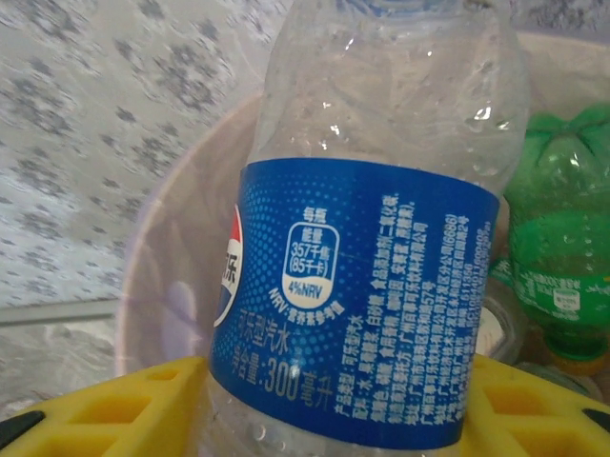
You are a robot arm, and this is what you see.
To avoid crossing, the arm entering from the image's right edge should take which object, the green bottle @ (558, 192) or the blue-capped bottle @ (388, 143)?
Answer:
the green bottle
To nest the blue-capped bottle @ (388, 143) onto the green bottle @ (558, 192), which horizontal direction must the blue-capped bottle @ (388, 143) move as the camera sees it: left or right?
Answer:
right
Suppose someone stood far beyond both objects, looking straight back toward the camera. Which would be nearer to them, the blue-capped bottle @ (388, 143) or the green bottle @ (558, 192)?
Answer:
the green bottle
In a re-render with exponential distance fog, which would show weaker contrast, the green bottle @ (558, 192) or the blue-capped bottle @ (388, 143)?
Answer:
the green bottle
